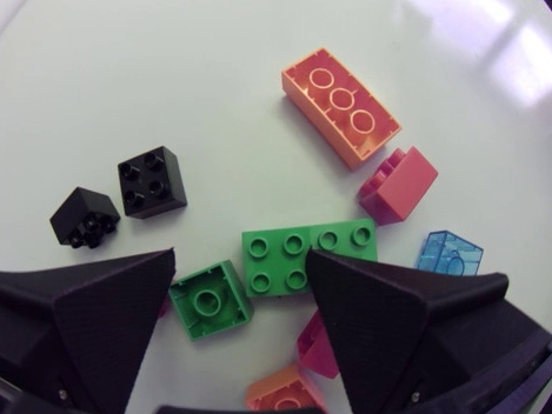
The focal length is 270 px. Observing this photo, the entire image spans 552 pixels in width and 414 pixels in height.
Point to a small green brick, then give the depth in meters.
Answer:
(210, 302), 0.123 meters

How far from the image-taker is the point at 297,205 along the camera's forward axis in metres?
0.143

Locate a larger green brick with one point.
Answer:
[278,261]

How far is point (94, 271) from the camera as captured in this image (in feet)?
0.214

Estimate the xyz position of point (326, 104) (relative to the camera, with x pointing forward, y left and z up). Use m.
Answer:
(0.134, -0.028, 0.054)

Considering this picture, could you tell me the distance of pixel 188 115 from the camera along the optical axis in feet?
0.499

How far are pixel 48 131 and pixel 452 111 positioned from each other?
1.028 ft

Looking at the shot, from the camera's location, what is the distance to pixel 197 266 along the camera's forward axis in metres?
0.141

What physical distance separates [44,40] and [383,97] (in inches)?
14.16

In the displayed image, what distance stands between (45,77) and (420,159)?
0.318m

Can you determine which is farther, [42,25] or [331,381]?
[42,25]

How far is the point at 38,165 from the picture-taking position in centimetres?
15.4

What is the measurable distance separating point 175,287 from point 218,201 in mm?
52

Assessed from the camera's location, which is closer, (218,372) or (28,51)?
(218,372)

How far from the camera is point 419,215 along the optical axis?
5.50 inches

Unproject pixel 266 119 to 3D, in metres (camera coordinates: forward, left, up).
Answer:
(0.150, 0.005, 0.051)

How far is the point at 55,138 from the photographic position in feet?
0.511

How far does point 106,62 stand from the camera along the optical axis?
16.2 centimetres
